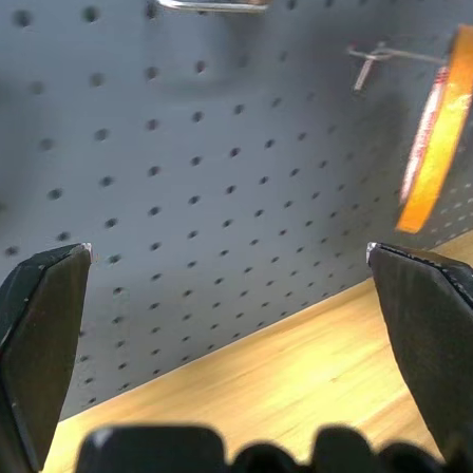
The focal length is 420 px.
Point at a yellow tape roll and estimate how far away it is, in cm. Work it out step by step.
Position in the image: (466, 60)
Opposite edges: (434, 126), (460, 135)
Span in pixels = √((460 − 434)² + (135 − 126)²) = 28 px
True span ≈ 1.2 cm
Depth = focal length × true span / span in pixels = 420 × 1.2 / 28 = 18.0 cm
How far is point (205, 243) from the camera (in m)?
0.27
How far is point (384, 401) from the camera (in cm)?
30.5
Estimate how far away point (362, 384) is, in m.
0.32
